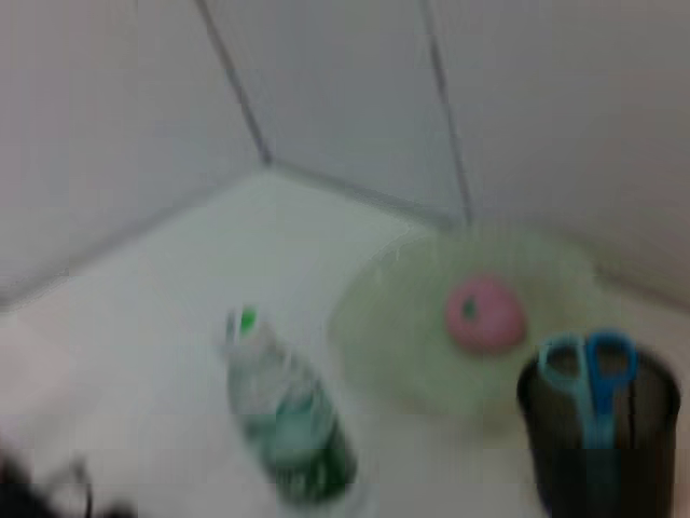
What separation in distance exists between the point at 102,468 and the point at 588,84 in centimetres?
50.5

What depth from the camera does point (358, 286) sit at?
61.2cm

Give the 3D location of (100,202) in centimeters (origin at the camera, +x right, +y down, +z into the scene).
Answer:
(-34.6, -8.0, 90.4)

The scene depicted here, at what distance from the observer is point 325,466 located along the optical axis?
17.38 inches

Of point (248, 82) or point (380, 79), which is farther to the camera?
point (248, 82)

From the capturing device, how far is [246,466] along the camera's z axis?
529mm

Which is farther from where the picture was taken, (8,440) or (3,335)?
(3,335)

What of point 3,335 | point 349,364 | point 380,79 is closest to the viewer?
point 349,364

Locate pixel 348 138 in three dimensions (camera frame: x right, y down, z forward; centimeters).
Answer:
(-0.4, -14.9, 79.6)

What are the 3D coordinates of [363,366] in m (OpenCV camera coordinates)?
(0.010, 0.089, 0.550)

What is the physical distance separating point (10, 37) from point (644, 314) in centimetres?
74.1

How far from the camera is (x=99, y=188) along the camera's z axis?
2.938 feet

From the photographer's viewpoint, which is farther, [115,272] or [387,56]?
[115,272]

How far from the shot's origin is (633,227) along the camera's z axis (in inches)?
20.87

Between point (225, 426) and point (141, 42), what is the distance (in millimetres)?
534

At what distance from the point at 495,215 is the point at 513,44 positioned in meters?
0.19

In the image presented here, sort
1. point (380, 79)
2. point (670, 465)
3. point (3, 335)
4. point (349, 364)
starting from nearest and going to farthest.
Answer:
point (670, 465) → point (349, 364) → point (380, 79) → point (3, 335)

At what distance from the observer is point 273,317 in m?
0.69

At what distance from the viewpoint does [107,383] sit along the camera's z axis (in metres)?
0.67

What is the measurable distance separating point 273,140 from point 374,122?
0.28 m

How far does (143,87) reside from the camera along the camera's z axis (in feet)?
2.87

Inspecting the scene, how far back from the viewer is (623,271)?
0.57 meters

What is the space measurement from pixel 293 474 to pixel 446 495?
0.357 ft
